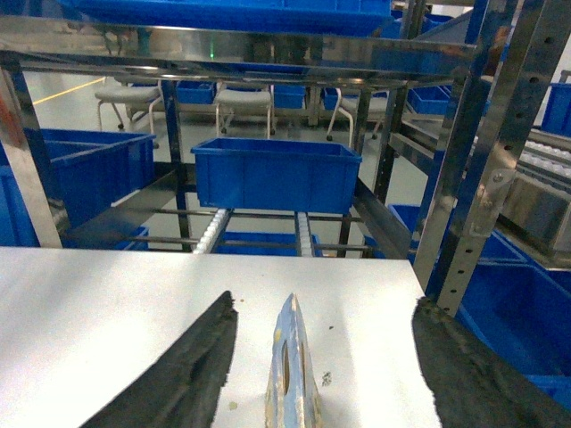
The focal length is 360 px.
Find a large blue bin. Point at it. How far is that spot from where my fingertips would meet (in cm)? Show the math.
Where the fingertips would meet: pixel (325, 301), depth ~ 10.1 cm
Large blue bin: pixel (314, 186), depth ~ 101.3 cm
Ahead = object depth - fingertip depth = 101.3 - 10.1 = 91.2 cm
Right of the fingertips ~ 5.0 cm
Down from the fingertips ~ -11.9 cm
Straight-line distance = sqrt(ahead**2 + right**2 + down**2) = sqrt(91.2**2 + 5.0**2 + (-11.9)**2) = 92.1 cm
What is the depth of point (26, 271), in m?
0.56
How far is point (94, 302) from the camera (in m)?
0.51
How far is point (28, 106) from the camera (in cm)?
52.3
